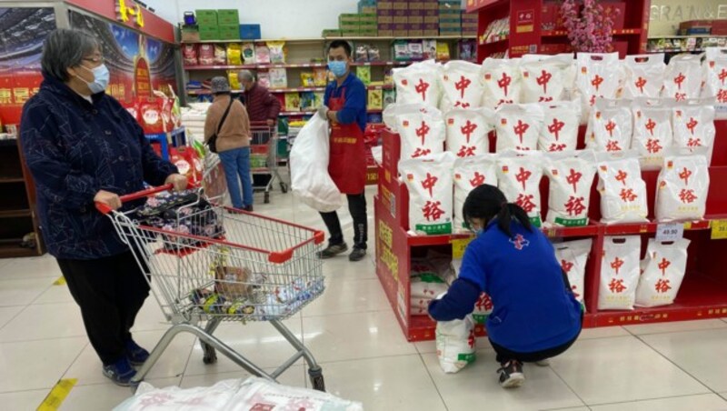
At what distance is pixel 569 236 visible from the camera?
2.94 metres

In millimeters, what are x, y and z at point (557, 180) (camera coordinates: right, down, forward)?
(1048, -135, 2664)

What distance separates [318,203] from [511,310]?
205 centimetres

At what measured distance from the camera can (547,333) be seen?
219 centimetres

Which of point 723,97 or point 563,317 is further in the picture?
point 723,97

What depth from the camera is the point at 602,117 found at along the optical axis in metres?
2.84

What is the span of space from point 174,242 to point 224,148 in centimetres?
388

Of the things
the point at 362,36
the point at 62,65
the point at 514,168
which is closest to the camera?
the point at 62,65

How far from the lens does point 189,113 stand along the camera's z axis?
6.92 m

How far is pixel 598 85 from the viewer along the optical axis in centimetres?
292

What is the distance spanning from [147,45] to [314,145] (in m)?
4.59

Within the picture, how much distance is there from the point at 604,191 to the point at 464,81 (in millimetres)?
999

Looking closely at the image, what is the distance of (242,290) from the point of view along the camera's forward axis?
2.06 metres

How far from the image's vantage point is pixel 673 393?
7.51ft

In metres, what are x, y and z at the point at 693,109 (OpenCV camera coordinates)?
(1.94, -0.56, 2.89)

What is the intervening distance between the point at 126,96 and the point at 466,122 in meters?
4.87

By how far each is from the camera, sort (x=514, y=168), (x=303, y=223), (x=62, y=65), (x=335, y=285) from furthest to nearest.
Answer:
(x=303, y=223)
(x=335, y=285)
(x=514, y=168)
(x=62, y=65)

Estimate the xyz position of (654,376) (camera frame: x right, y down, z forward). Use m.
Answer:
(1.43, 0.84, 2.42)

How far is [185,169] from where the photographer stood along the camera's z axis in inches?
187

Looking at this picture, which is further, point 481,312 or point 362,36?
point 362,36

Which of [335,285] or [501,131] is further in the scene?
[335,285]

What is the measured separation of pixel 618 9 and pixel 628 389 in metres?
4.32

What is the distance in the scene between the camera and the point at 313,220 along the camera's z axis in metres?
5.62
